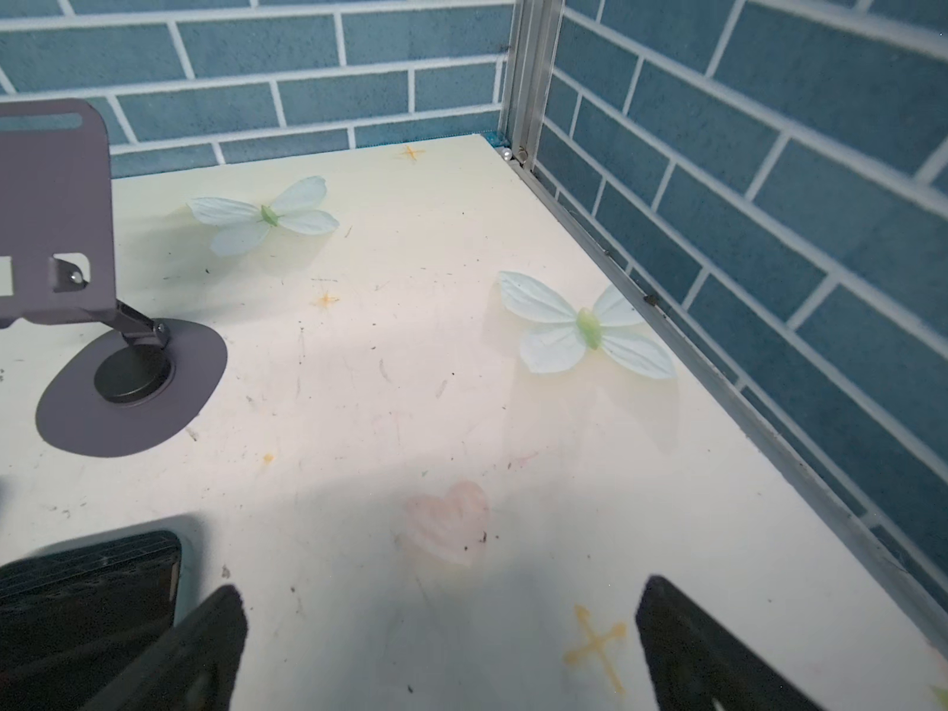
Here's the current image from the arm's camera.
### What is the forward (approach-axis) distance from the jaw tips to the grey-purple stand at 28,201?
Something like 10.2 centimetres.

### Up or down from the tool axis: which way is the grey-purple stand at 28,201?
You'd move up.

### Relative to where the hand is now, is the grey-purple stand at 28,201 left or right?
Going by the photo, left.

